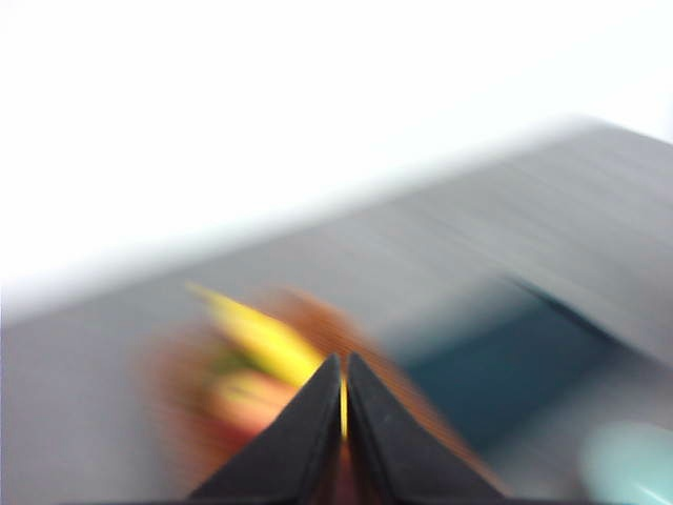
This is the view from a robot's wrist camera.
- Find the real distance, not the image one, between the spot at column 204, row 242 and the spot at column 449, row 362. Report lengths in centimeters.
- 41.6 centimeters
- Where along the depth axis is the spot at column 35, row 386, counting from the camera, in centimeters?
- 52.2 centimeters
- Estimate the distance that separates the spot at column 99, row 222 and the spot at column 449, row 165. Report lengths in centimeters.
- 61.4 centimeters
- Could you estimate how far the spot at column 651, row 437 is from the camera, in centimeters?
- 45.2 centimeters
